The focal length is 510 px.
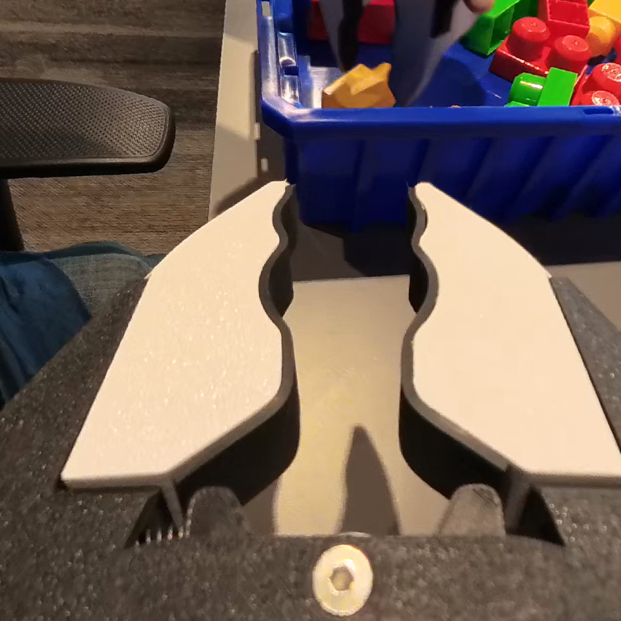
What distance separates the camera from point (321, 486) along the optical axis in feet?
0.798

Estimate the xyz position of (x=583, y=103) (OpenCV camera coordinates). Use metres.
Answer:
(0.179, -0.135, 0.297)

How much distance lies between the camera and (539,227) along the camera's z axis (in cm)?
30.3

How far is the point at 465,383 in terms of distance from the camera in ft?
0.247

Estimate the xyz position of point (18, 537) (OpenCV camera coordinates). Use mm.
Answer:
(-32, 24, 65)

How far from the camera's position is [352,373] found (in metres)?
0.264

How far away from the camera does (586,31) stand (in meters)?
0.323

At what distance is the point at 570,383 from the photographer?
0.074m

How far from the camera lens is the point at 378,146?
231mm

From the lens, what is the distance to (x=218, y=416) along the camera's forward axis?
0.245 feet

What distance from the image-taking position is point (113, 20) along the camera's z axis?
62.01 inches

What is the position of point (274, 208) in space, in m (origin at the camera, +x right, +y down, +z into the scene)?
(-0.007, -0.024, 0.113)
